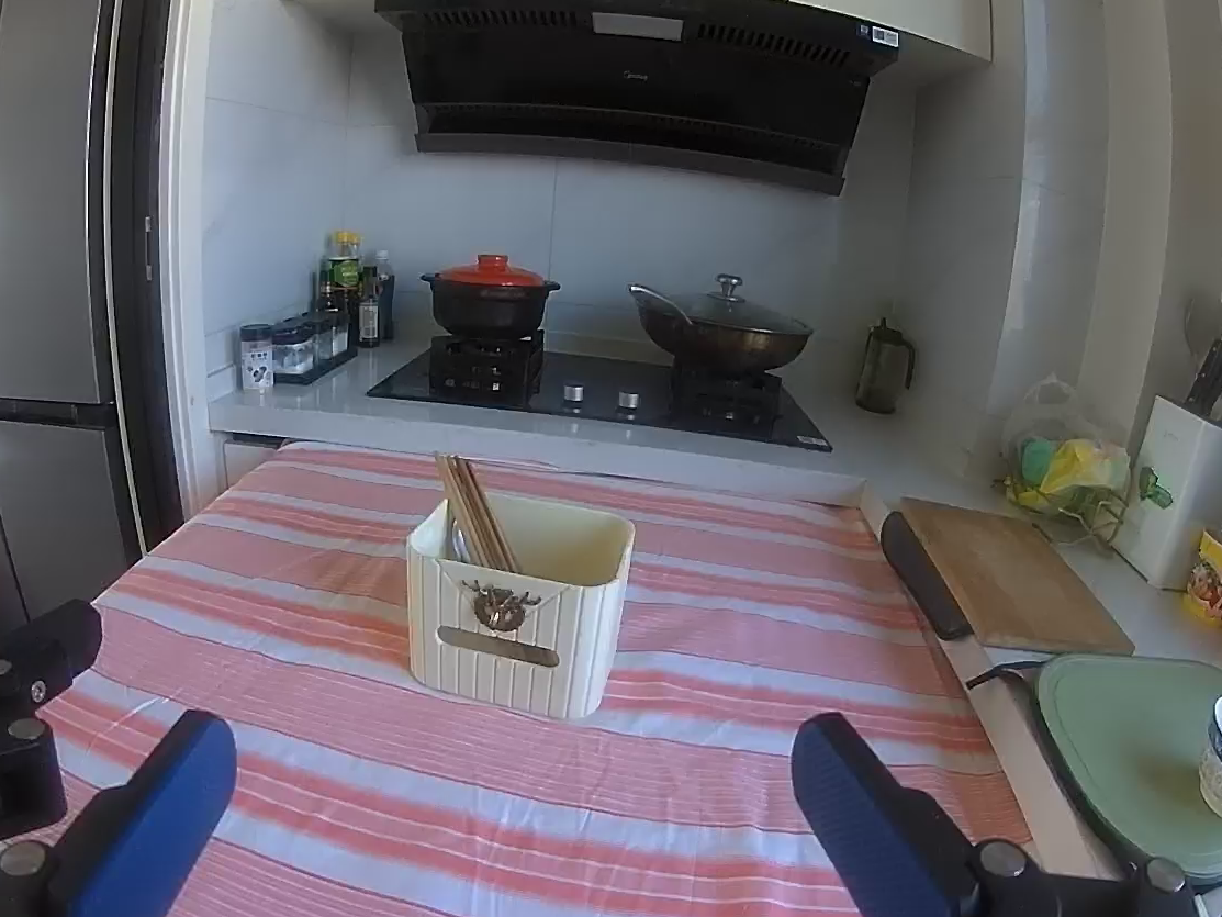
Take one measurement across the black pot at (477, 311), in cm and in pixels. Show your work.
Actual size ≈ 19.8 cm
Edge pixels: (433, 303), (544, 311)
Apparent size = √((544 − 433)² + (311 − 303)²) = 111 px
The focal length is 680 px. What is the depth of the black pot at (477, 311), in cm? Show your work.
Depth = focal length × actual size ÷ apparent size = 680 × 19.8 ÷ 111 = 121.3 cm
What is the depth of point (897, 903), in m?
0.07
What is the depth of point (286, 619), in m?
0.60
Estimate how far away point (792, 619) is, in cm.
64.8
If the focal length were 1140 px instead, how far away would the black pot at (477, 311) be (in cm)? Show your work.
Depth = focal length × actual size ÷ apparent size = 1140 × 19.8 ÷ 111 = 203.4 cm
